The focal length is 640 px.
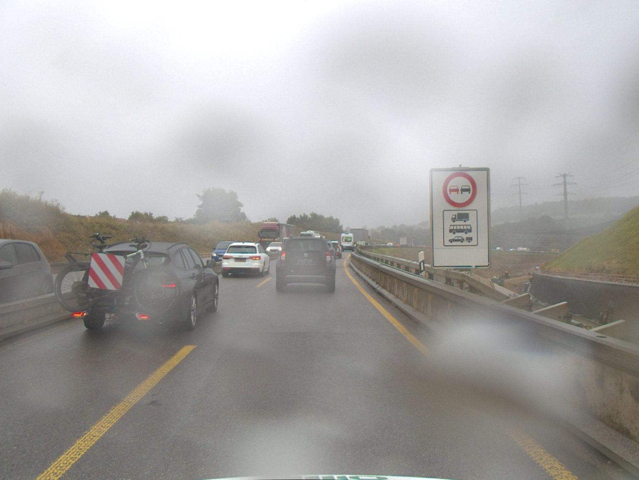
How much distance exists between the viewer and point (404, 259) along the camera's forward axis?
13656 mm

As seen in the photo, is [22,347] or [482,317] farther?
[22,347]

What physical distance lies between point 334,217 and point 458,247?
265 centimetres

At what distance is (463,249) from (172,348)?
677 cm

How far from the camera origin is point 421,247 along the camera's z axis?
539 inches

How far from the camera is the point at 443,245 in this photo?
13532 millimetres

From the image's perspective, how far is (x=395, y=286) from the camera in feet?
44.8

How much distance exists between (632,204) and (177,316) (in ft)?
30.0

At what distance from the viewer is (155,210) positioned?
9.17m

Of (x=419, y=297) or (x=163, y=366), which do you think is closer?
(x=163, y=366)

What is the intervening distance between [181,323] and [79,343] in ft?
4.63

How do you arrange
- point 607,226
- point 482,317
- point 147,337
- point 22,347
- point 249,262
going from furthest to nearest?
point 249,262
point 607,226
point 147,337
point 22,347
point 482,317

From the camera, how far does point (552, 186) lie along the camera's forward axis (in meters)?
13.2

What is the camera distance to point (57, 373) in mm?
8677

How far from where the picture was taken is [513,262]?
44.0 ft

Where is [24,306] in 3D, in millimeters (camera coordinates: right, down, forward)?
(-3993, 855, 8623)

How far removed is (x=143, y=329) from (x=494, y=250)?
7645mm

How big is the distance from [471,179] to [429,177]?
2.83ft

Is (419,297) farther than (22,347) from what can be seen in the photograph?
Yes

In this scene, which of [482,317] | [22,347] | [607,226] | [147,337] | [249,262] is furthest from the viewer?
[249,262]

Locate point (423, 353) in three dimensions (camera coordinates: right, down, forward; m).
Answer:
(2.17, 2.25, 13.48)

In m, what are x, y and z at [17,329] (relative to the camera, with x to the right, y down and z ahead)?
(-4.06, 1.15, 8.56)

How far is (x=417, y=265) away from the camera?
13630mm
